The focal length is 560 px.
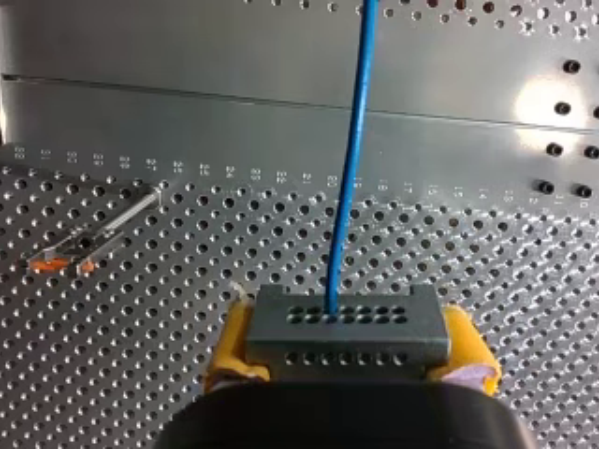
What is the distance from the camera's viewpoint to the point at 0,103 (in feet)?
1.429

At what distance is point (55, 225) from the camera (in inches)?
18.25

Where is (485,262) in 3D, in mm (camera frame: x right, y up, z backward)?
(153, -32, -454)

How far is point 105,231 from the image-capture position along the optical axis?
1.124 feet

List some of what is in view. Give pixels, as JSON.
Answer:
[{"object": "connector", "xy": [349, 326]}]

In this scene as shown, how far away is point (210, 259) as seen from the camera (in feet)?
1.528

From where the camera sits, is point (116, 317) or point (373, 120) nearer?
point (373, 120)

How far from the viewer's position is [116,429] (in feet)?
1.685

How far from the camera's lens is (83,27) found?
1.381ft

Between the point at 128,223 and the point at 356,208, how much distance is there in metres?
0.182

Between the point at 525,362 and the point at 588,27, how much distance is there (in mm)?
274

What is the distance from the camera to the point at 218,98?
431 mm

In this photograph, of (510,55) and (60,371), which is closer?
(510,55)

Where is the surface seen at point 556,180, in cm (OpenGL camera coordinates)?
(20.1, 3.4, -43.0)

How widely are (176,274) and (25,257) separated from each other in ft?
0.395

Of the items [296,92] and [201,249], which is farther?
[201,249]

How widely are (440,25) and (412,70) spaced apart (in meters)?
0.036

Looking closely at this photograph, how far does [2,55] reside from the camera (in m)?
0.429
